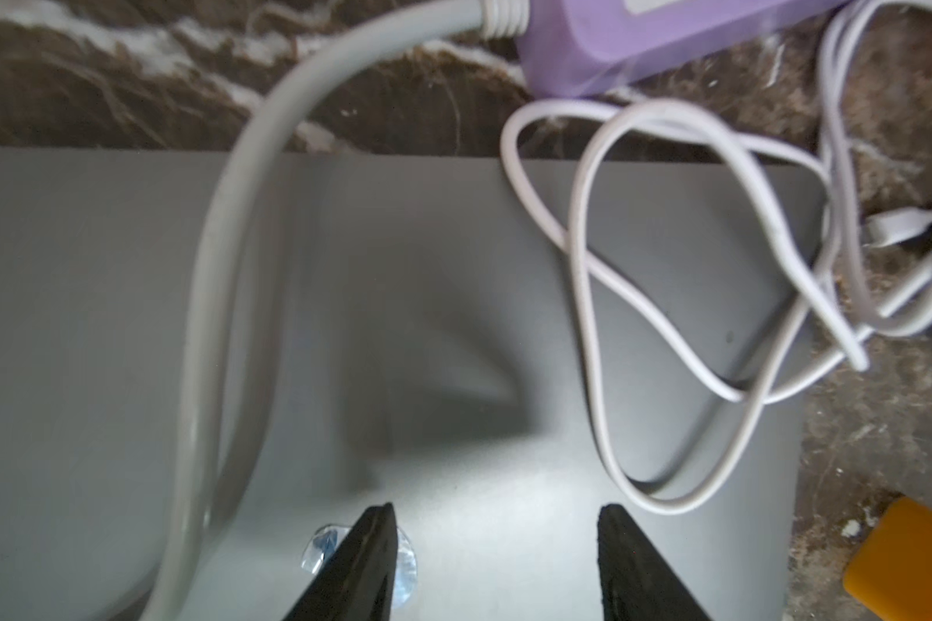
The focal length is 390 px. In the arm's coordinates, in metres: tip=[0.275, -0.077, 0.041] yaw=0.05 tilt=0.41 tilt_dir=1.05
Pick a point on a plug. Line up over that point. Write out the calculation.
Plug: pixel (899, 226)
Spot straight below the gripper: (477, 480)
Gap right in the picture ≈ 0.165 m
Gap up in the picture ≈ 0.071 m
Picture right, in the arm's axes = (cos(yaw), sin(yaw)) = (cos(0.05), sin(0.05)) = (0.999, 0.050)
Picture up, in the arm's axes = (-sin(yaw), cos(yaw)) = (-0.050, 0.999)
Move = gap right · picture right + gap up · picture up = 0.165 · (0.999, 0.050) + 0.071 · (-0.050, 0.999) = (0.161, 0.079) m
New position = tip + move = (0.275, -0.077) + (0.161, 0.079) = (0.436, 0.002) m
Distance to move = √(0.161² + 0.079²) = 0.179 m
Already lined up (within 0.02 m)? 0.179 ≥ 0.02, so no
